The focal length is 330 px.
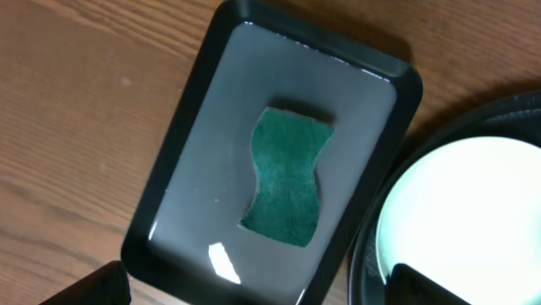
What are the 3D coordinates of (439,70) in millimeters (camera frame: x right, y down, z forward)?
(157, -76, 313)

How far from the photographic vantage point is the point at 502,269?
0.310m

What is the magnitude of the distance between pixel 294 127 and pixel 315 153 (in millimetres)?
29

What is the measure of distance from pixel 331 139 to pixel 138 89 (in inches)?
7.86

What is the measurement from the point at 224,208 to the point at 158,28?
191mm

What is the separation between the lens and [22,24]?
33.3 cm

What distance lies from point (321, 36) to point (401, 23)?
79mm

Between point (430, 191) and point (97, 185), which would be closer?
point (430, 191)

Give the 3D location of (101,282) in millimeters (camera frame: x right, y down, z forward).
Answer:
(-43, 33, 79)

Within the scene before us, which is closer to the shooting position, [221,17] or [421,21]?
[221,17]

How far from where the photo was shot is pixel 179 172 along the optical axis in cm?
32.7

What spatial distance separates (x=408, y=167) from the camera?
0.992 feet

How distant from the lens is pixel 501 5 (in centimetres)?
30.7

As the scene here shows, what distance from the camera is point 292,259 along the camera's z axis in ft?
1.073

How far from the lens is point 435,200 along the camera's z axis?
0.311 meters

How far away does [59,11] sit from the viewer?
33.1cm

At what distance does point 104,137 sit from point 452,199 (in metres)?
0.349

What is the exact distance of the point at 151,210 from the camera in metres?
0.316

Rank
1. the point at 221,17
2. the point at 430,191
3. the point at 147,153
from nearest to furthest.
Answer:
the point at 221,17 → the point at 430,191 → the point at 147,153

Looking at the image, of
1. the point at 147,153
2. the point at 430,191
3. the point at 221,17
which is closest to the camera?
the point at 221,17

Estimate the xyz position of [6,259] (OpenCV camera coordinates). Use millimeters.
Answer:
(-295, 119, 346)

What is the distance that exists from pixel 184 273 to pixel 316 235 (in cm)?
14.1
